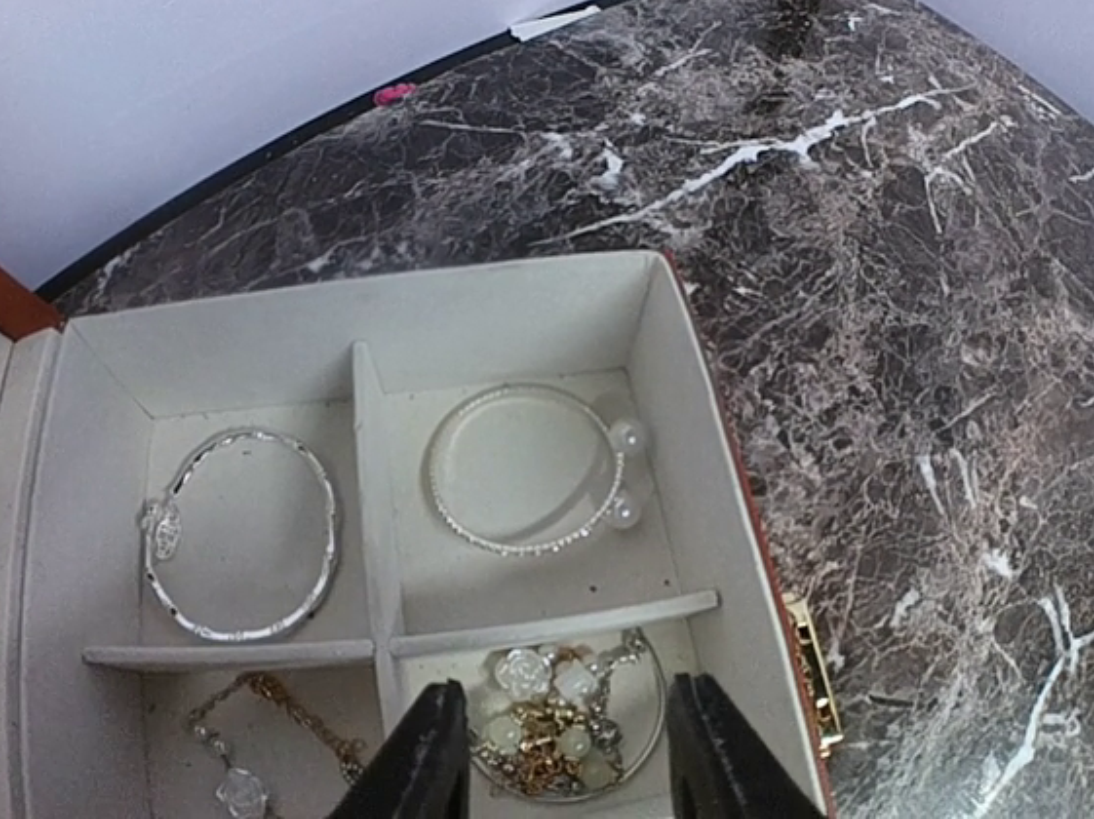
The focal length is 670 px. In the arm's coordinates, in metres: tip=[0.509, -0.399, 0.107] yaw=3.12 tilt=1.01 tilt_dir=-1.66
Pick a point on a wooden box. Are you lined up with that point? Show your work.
Wooden box: at (662, 410)
Where the gripper would land, going straight down: (541, 726)
Gap right in the picture ≈ 0.032 m
Gap up in the picture ≈ 0.083 m
Picture right, in the arm's axes = (cos(yaw), sin(yaw)) = (cos(3.12), sin(3.12)) = (-1.000, 0.022)
Picture up, in the arm's axes = (-sin(yaw), cos(yaw)) = (-0.022, -1.000)
Move = gap right × picture right + gap up × picture up = 0.032 × (-1.000, 0.022) + 0.083 × (-0.022, -1.000) = (-0.034, -0.082) m
Target = tip + move = (0.509, -0.399) + (-0.034, -0.082) = (0.475, -0.481) m
Length of the move = √((-0.034)² + (-0.082)²) = 0.089 m
Lined up (within 0.02 m)? 0.089 ≥ 0.02, so no
